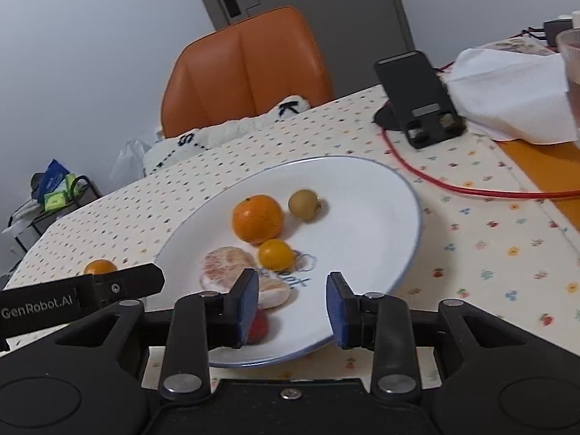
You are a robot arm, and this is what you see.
Operator: Estimate the real-world distance between the small orange fruit located at column 276, row 255 and the white plate located at column 366, row 233. Round it.
Robot: 7 centimeters
Operator: Can you tell whether the small orange fruit located at column 276, row 255 is broader than 4 centimeters? Return a boolean.
Robot: False
